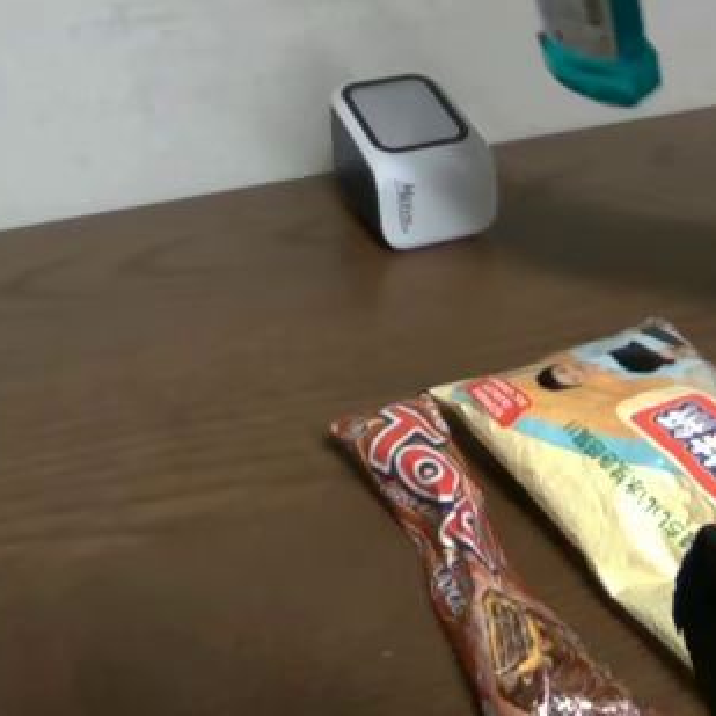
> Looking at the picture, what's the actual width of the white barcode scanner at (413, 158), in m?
Something like 0.111 m.
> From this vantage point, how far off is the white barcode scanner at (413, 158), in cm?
49.7 cm.
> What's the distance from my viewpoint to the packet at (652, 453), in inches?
Depth: 11.1 in.
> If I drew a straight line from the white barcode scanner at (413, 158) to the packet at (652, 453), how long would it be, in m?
roughly 0.269 m
